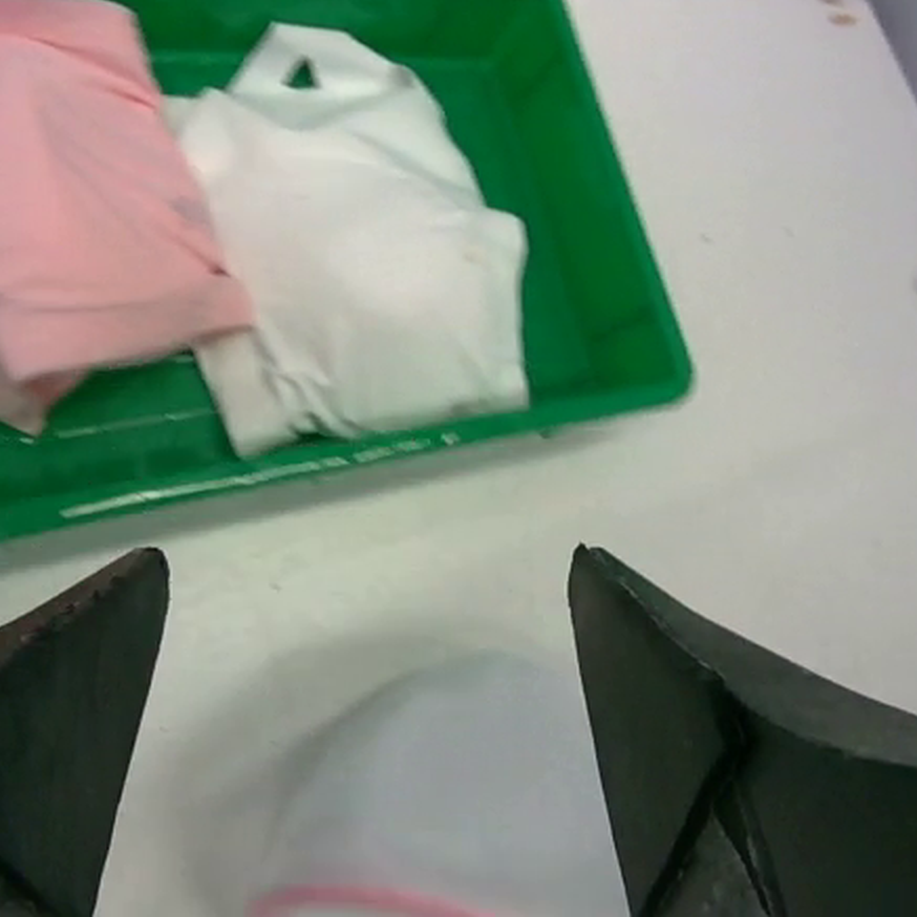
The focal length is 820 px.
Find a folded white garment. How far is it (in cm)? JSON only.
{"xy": [361, 246], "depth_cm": 36.5}
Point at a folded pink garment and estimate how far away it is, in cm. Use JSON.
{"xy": [13, 204], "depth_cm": 29.4}
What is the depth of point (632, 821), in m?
0.110
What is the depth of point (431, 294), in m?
0.373
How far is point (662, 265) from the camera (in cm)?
49.6
